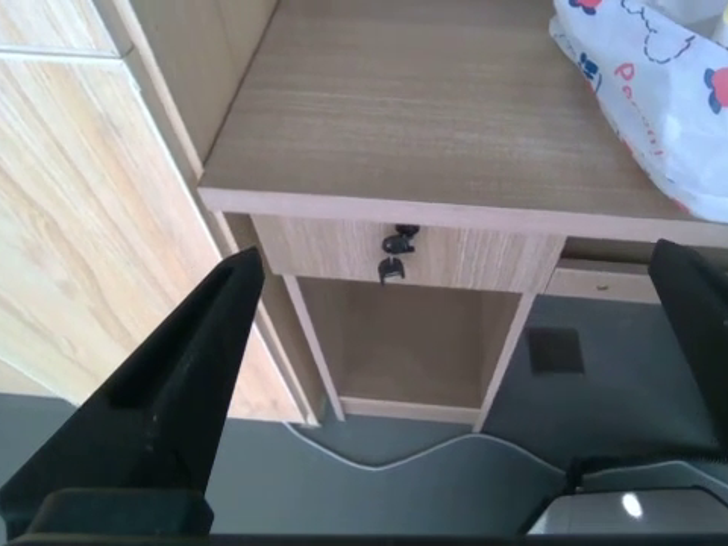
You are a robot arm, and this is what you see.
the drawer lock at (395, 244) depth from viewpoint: 44 cm
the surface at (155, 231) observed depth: 48 cm
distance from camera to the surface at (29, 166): 43 cm
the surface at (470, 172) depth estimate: 41 cm
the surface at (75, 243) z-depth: 51 cm
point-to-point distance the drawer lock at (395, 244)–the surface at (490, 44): 26 cm
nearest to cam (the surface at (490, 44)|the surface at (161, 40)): The surface at (161, 40)
